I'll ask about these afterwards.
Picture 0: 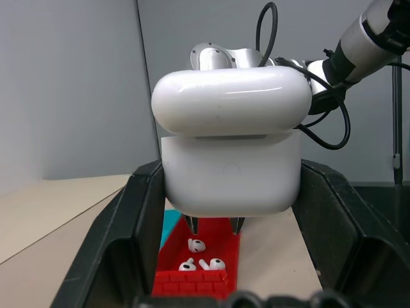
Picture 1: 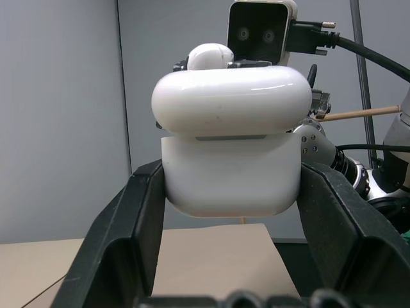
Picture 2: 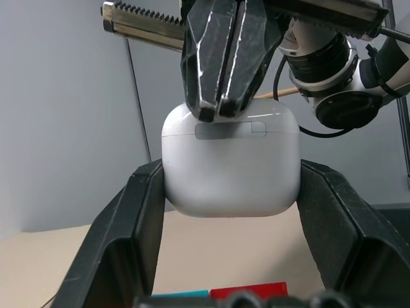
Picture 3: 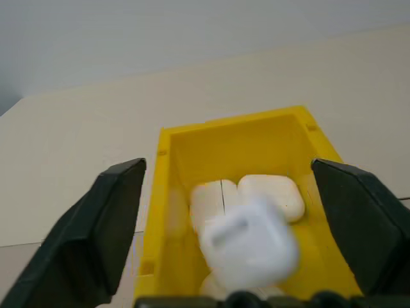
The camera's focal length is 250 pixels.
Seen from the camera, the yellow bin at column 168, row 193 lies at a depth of sixteen centimetres.
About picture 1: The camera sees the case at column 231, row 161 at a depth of nine centimetres.
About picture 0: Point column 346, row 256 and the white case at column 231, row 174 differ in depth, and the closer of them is point column 346, row 256.
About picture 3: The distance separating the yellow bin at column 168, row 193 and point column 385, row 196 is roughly twelve centimetres.
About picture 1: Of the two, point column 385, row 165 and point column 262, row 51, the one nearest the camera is point column 262, row 51.
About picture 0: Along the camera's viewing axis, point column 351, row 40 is thirty centimetres out.
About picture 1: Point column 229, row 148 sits nine centimetres from the camera.
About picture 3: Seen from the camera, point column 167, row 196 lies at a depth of sixteen centimetres.
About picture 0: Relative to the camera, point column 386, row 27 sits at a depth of twenty-six centimetres.
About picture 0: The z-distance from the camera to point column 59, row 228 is forty-three centimetres.
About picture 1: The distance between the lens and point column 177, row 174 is nine centimetres.
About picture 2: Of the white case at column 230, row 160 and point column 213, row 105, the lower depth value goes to point column 213, row 105.
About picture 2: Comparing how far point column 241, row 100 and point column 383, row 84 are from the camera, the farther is point column 383, row 84.
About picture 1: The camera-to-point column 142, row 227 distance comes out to six centimetres.
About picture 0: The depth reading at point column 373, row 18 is twenty-seven centimetres.
